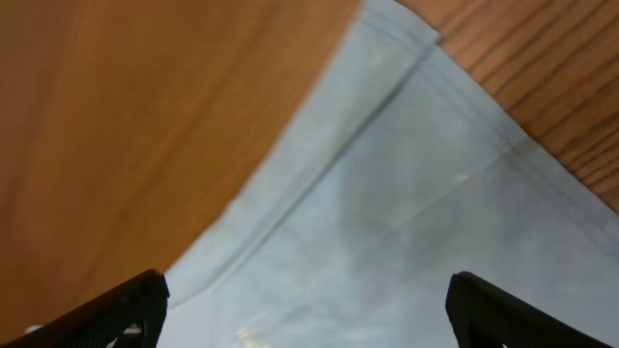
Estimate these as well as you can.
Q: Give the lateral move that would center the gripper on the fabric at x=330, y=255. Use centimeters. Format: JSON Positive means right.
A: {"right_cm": 1.6}
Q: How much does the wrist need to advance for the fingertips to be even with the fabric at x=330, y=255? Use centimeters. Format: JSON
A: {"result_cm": 10.2}
